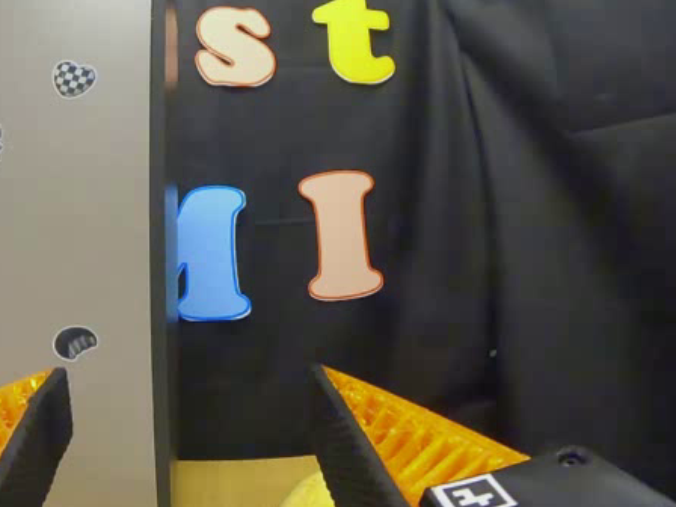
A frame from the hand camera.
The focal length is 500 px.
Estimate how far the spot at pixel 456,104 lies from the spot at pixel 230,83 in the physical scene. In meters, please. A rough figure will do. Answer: 0.56 metres
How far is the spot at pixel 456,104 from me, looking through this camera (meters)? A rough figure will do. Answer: 1.13 metres
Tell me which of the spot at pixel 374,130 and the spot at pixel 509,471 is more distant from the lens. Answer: The spot at pixel 374,130
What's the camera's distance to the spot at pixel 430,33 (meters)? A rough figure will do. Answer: 1.16 metres
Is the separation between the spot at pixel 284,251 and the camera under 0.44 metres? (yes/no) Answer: No
